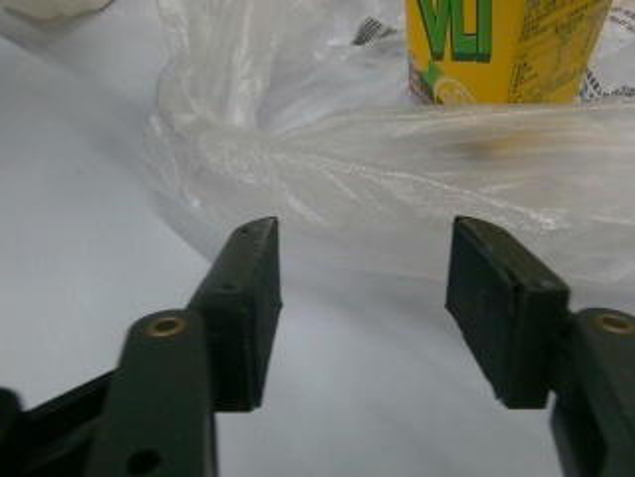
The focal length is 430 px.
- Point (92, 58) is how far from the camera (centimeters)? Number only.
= 29.2
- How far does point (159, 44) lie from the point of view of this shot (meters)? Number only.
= 0.282
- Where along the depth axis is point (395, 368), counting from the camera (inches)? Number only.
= 6.1
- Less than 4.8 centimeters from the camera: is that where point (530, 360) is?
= No.
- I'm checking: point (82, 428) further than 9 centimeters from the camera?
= No.
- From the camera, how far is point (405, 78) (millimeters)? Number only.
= 215
